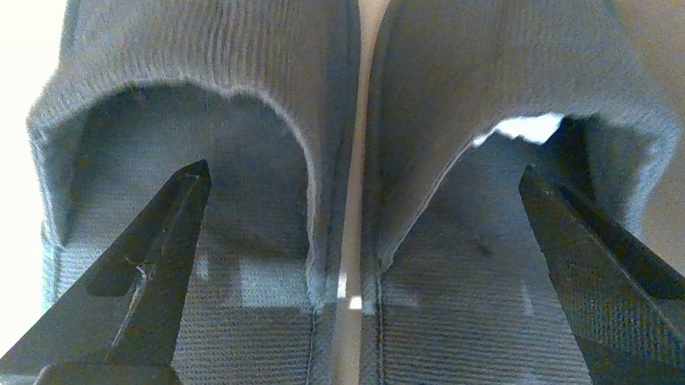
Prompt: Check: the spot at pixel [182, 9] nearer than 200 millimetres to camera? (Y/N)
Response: Y

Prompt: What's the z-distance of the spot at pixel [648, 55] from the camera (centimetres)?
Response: Approx. 16.6 centimetres

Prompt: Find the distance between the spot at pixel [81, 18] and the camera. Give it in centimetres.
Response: Approx. 14.2 centimetres

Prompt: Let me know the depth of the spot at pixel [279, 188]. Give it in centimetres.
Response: Approx. 13.7 centimetres

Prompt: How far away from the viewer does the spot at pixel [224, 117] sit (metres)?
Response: Approx. 0.140 metres

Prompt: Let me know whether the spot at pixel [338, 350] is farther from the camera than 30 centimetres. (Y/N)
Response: N

